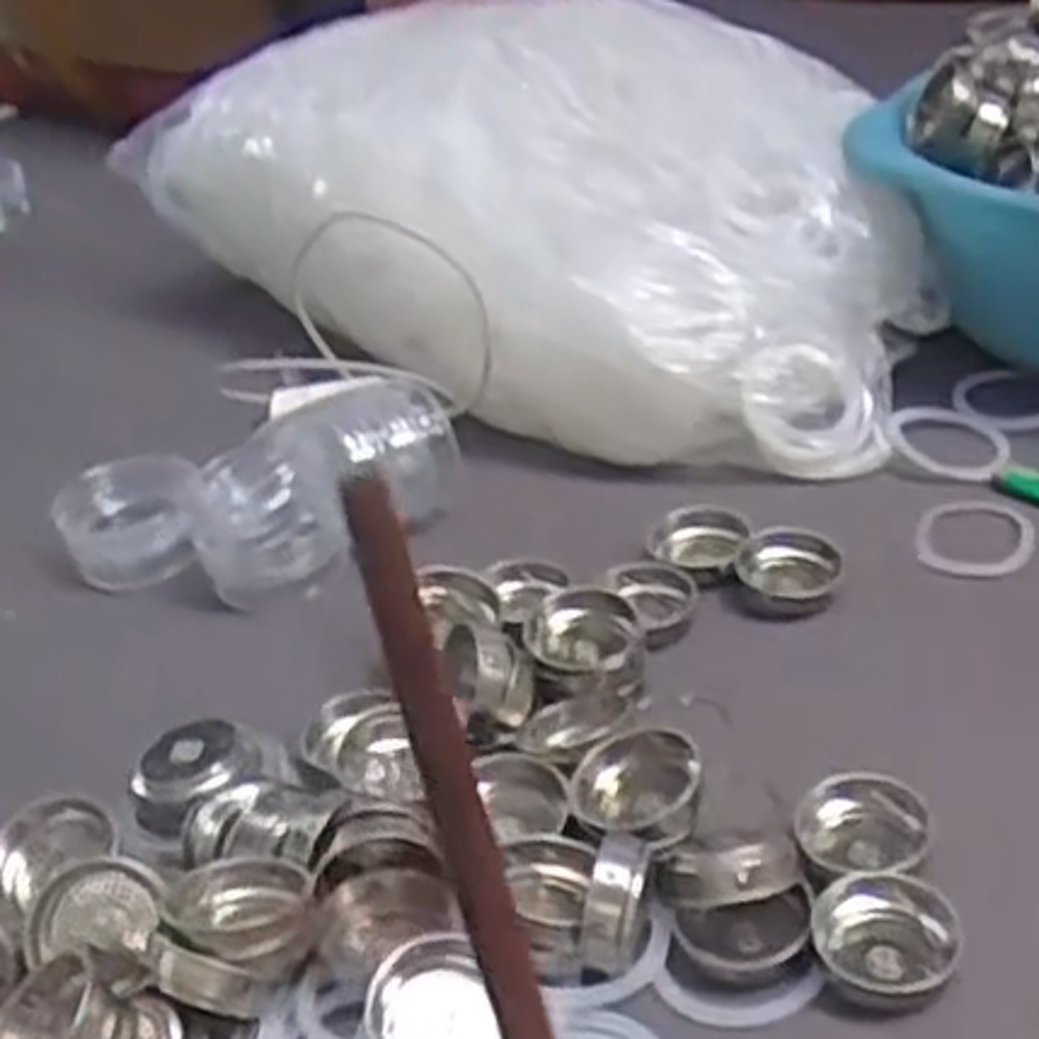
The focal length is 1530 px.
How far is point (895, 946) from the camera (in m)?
0.46
